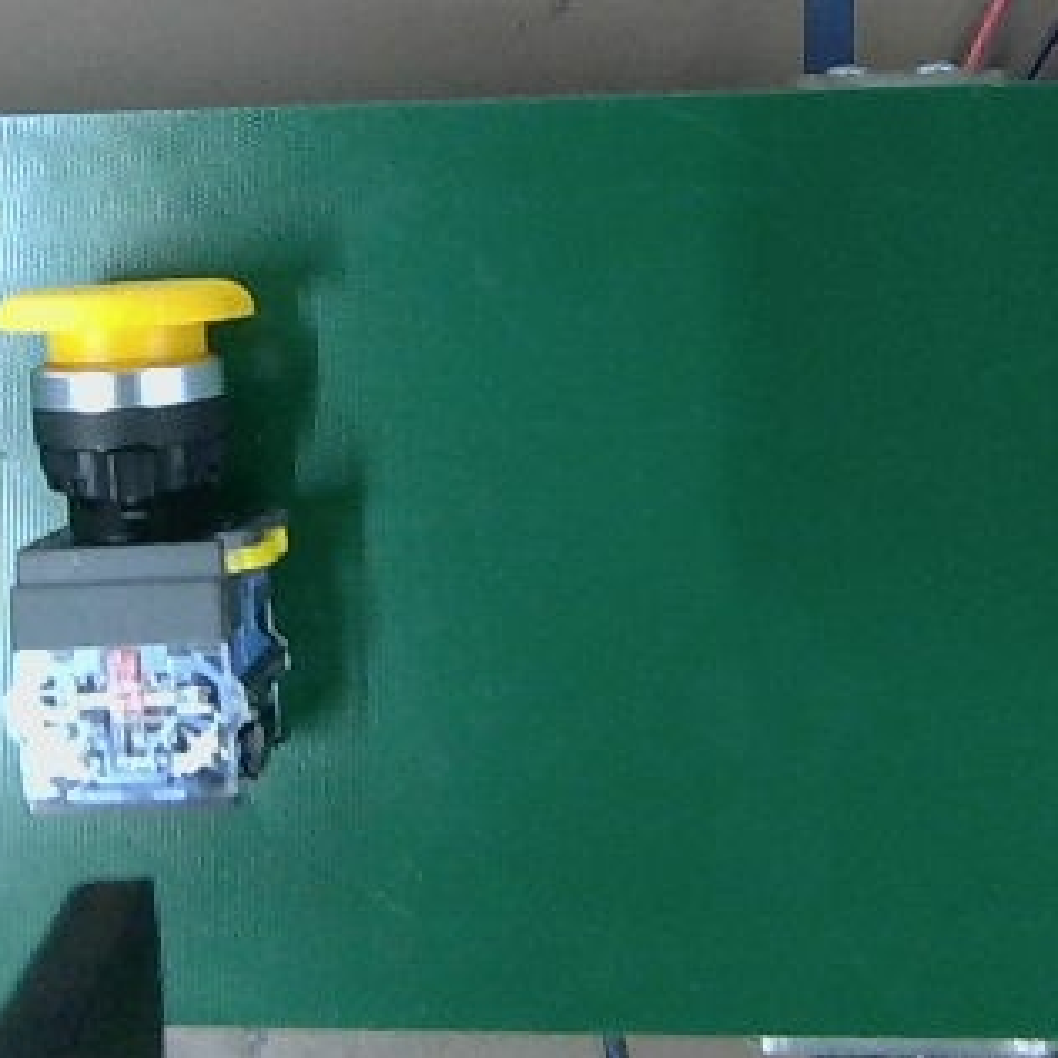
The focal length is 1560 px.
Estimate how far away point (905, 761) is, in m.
0.25
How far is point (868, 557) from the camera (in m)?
0.25
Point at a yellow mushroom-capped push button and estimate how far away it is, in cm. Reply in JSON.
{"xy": [125, 323], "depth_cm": 24.1}
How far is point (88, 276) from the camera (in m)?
0.26
